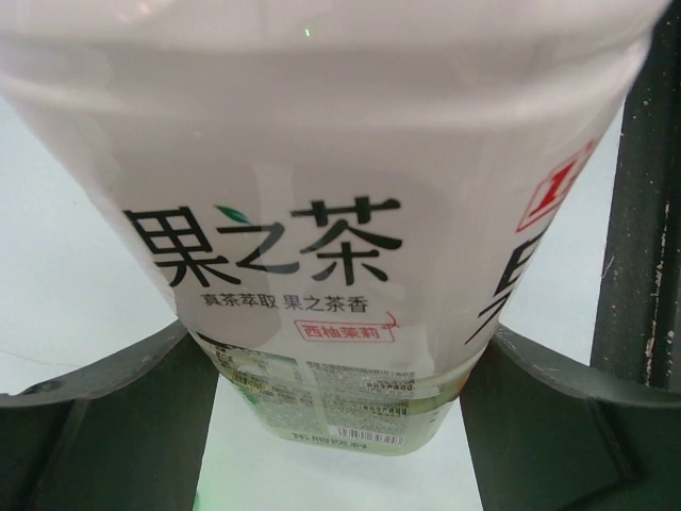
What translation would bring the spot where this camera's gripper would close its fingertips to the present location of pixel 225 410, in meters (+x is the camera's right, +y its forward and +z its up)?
(-0.084, 0.148, -0.091)

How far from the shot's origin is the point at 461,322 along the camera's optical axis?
0.08 m

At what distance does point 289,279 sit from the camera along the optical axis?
72 millimetres

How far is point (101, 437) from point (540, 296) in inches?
9.16

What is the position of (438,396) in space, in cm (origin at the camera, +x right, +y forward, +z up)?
(2.5, 10.8, -3.6)

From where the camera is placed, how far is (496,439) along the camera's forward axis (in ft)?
0.34

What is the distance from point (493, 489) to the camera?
10.7 cm

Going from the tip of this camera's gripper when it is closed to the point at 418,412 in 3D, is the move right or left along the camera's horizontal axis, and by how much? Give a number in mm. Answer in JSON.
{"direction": "right", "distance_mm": 22}

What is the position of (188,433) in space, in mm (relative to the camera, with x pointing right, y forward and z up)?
(-42, 111, -47)

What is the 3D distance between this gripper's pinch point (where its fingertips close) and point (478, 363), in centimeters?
5.3

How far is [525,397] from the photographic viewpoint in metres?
0.09

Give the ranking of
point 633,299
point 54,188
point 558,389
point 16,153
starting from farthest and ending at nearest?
point 16,153 > point 54,188 > point 633,299 > point 558,389

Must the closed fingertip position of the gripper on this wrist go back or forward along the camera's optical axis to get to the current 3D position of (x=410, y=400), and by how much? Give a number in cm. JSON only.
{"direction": "back", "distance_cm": 4.3}

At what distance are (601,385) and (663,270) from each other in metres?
0.20

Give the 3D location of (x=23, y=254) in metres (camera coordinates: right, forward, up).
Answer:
(-0.333, 0.428, 0.004)

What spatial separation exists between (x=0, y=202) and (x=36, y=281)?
0.13 meters

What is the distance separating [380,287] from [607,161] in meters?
0.24

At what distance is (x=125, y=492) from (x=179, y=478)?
0.089ft

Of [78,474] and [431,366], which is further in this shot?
[431,366]

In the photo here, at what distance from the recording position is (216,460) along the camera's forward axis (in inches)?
11.42

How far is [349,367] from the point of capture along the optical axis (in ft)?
0.31

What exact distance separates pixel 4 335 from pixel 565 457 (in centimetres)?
50.3

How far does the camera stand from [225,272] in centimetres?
7.3

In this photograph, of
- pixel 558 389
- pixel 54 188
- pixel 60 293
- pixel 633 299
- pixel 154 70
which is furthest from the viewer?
pixel 54 188

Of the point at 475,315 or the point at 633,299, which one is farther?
the point at 633,299

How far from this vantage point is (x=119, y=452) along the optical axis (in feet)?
0.25

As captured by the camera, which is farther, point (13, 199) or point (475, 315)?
point (13, 199)
